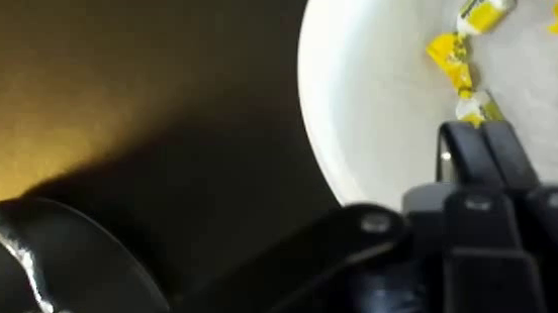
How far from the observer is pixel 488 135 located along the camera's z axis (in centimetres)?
15.5

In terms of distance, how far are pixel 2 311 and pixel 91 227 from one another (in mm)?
85

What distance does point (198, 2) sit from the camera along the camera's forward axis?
40.5 centimetres

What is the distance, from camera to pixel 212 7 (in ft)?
1.312

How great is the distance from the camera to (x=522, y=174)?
0.453ft

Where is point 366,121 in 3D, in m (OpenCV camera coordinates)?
(0.034, -0.014, 0.287)

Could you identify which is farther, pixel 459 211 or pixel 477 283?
pixel 459 211

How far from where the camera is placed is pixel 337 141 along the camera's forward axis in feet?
0.921

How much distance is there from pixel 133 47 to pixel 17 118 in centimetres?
13.2

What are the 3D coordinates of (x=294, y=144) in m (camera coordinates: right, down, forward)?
(0.009, -0.006, 0.398)

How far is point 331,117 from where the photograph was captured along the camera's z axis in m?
0.278

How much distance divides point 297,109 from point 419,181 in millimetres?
108

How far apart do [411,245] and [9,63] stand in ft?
1.476

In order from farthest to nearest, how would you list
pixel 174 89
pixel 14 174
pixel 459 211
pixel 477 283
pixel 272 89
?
1. pixel 14 174
2. pixel 174 89
3. pixel 272 89
4. pixel 459 211
5. pixel 477 283

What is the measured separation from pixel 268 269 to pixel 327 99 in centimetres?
17.2

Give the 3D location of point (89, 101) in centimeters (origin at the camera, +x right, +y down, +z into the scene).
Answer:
(-11.9, -3.6, 48.2)

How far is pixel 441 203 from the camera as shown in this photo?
0.138m

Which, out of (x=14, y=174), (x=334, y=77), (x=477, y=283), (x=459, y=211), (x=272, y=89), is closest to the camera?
(x=477, y=283)

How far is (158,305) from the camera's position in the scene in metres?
0.486

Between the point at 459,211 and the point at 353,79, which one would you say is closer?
the point at 459,211

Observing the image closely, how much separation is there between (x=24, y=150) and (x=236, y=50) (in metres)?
0.211

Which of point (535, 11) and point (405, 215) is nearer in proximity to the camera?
point (405, 215)

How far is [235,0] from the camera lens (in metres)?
0.390
